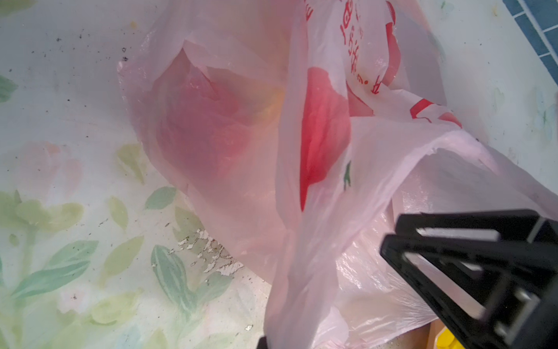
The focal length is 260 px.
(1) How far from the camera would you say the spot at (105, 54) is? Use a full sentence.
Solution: From where the picture was taken, the spot at (105, 54) is about 20.7 centimeters away.
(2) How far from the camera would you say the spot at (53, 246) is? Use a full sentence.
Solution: From where the picture was taken, the spot at (53, 246) is about 18.2 centimeters away.
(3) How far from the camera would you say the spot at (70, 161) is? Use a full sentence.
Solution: From where the picture was taken, the spot at (70, 161) is about 19.1 centimeters away.
